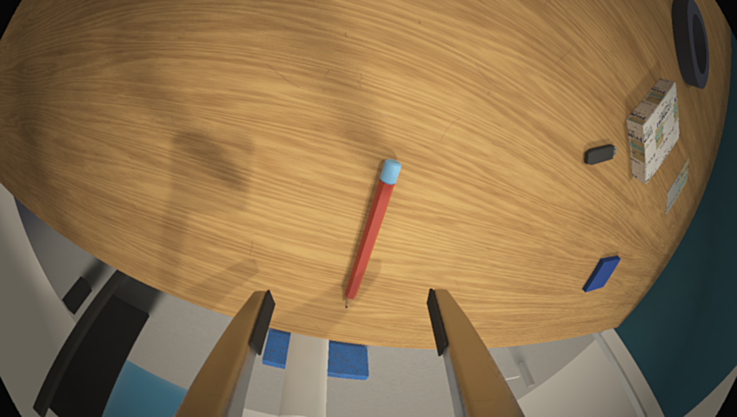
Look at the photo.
- the pencil located at (372, 227) further from lens than the tile located at (601, 273)
a) No
b) Yes
- a) No
- dist the pencil located at (372, 227) to the spot at pixel (309, 317)?
a) 11.1 centimetres
b) 6.5 centimetres
c) 19.0 centimetres
d) 3.8 centimetres
- a) 11.1 centimetres
- Work out which of the spot at pixel (252, 137) and the spot at pixel (303, 220) is closer to the camera.
a) the spot at pixel (252, 137)
b) the spot at pixel (303, 220)
- a) the spot at pixel (252, 137)
- Say how far the plug located at (600, 154) is from the tile located at (601, 273).
a) 9.8 centimetres
b) 53.2 centimetres
c) 30.2 centimetres
d) 17.2 centimetres
- d) 17.2 centimetres
- What's the depth of the box located at (638, 135) in this frame?
a) 3.0 centimetres
b) 11.6 centimetres
c) 5.9 centimetres
d) 22.9 centimetres
- b) 11.6 centimetres
- Check whether the distance from the camera to the plug located at (600, 154) is below 7.7 centimetres.
a) No
b) Yes
- a) No
- Give the depth of the spot at pixel (316, 307) relative to the camera.
a) 5.8 centimetres
b) 10.6 centimetres
c) 19.3 centimetres
d) 3.2 centimetres
- c) 19.3 centimetres
- What's the distance from my viewpoint to the spot at pixel (147, 287)?
a) 249.9 centimetres
b) 136.2 centimetres
c) 74.2 centimetres
- b) 136.2 centimetres
